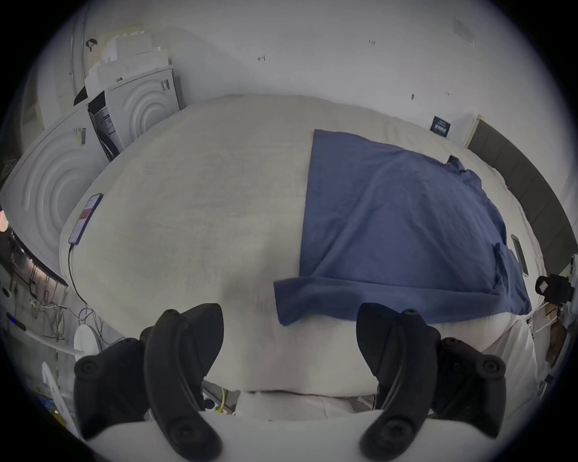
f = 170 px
Query: For this photo, is the surface at (147, 279) or the surface at (386, 143) closer to the camera? Format: JSON
Result: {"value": "surface at (147, 279)"}
Query: depth from camera for the surface at (312, 105)
(Unit: m) A rough figure will do. Format: JSON
Result: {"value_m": 0.63}
Query: Compute the norm of the vector from the surface at (386, 143) to the surface at (312, 105). (Unit: m) A rough figure will do. Format: JSON
Result: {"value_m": 0.42}
Query: Is the surface at (268, 92) more remote from the camera than the surface at (315, 378)? Format: JSON
Result: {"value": true}
Query: Along the viewing direction, how far away is the surface at (140, 203)? (Unit: m) A rough figure will do. Format: JSON
Result: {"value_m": 0.25}
Query: Along the viewing direction, how far away is the surface at (421, 303)? (Unit: m) A rough figure will do. Format: JSON
Result: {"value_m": 0.16}
